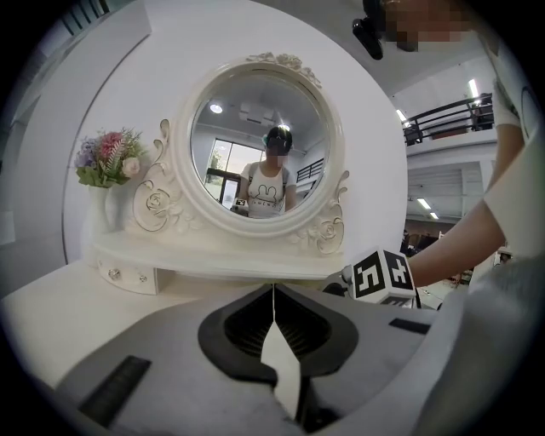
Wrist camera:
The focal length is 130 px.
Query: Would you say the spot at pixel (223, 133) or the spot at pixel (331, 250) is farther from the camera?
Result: the spot at pixel (331, 250)
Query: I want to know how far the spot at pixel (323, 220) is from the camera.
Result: 0.407 m
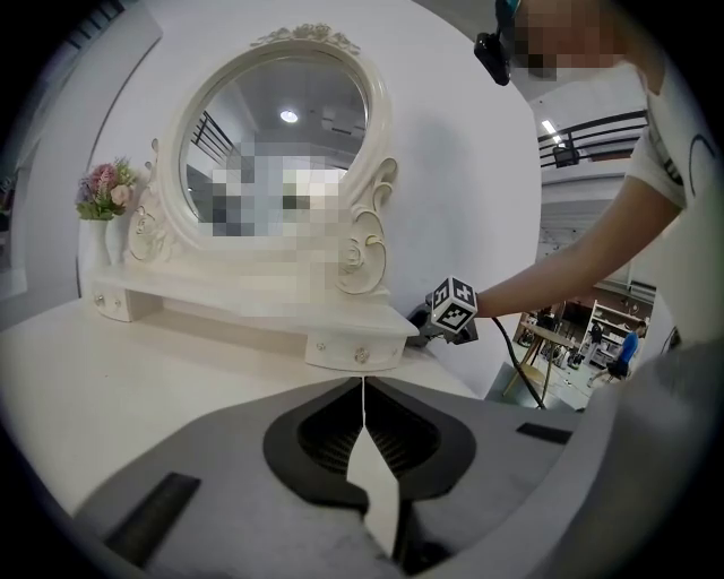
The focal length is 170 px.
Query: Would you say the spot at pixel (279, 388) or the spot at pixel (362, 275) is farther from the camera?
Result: the spot at pixel (362, 275)
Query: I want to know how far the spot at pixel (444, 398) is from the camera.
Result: 0.072 m
